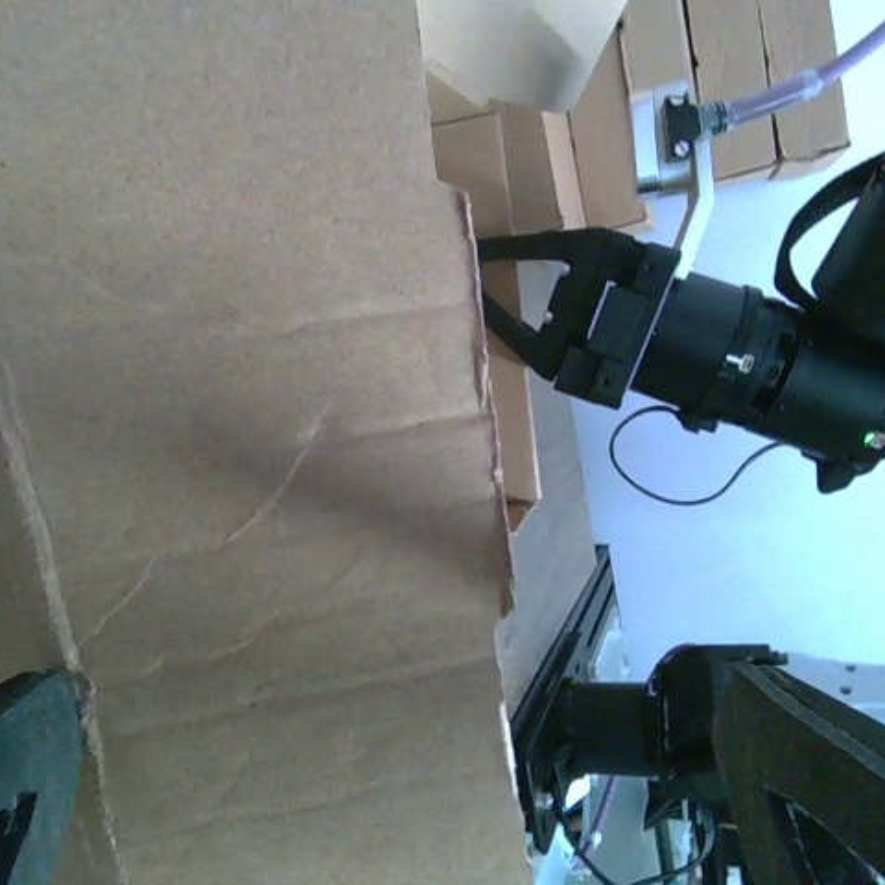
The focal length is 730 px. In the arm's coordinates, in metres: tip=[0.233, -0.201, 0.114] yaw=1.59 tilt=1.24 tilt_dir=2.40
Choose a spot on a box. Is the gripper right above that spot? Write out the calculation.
Box: pixel (141, 305)
Going straight down, the gripper lands at: (246, 711)
Offset right in the image ≈ -0.028 m
Offset up in the image ≈ 0.054 m
Image right, in the arm's axes = (cos(yaw), sin(yaw)) = (cos(1.59), sin(1.59)) = (-0.019, 1.000)
Image up, in the arm's axes = (-sin(yaw), cos(yaw)) = (-1.000, -0.019)
Move = offset right × image right + offset up × image up = -0.028 × (-0.019, 1.000) + 0.054 × (-1.000, -0.019) = (-0.053, -0.029) m
Target = tip + move = (0.233, -0.201) + (-0.053, -0.029) = (0.180, -0.230) m
Distance to move = √((-0.053)² + (-0.029)²) = 0.060 m
Lined up (within 0.02 m)? 0.060 ≥ 0.02, so no
